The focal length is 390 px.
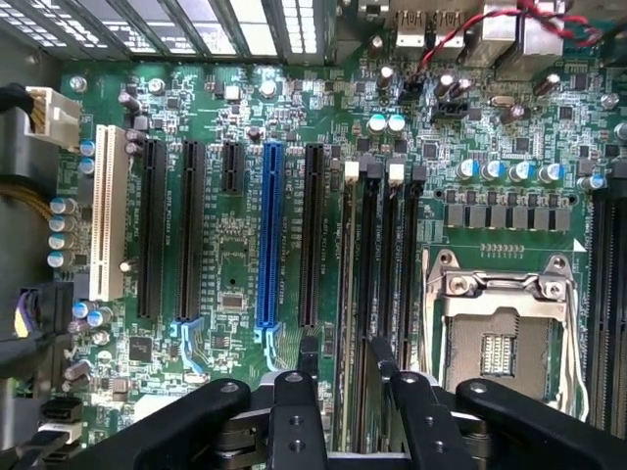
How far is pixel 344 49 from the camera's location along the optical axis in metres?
0.196

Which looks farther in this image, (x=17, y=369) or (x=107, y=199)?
(x=107, y=199)

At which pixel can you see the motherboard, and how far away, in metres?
(224, 245), 0.197 metres

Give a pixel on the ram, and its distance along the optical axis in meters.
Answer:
(350, 294), 0.192 meters

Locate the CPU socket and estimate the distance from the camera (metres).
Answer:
[500, 333], 0.189 metres

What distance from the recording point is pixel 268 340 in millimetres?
184

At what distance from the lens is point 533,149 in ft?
0.625

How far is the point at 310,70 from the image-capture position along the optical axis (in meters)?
0.196

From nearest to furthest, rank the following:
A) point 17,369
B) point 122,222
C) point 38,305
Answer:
point 17,369
point 38,305
point 122,222

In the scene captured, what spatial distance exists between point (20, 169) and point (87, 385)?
0.375ft

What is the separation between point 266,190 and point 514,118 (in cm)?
12.4

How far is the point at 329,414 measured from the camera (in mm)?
193

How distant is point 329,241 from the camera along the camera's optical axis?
0.194m

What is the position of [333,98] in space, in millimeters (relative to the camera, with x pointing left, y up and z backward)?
(-11, 72, -195)

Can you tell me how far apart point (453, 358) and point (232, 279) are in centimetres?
11.7

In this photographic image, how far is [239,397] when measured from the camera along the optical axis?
0.095 metres

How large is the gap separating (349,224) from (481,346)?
89 millimetres

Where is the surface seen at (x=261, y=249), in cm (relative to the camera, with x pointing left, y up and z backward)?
(2.5, -0.5, -19.0)

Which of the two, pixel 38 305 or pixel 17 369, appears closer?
pixel 17 369

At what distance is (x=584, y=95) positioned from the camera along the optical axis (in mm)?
190
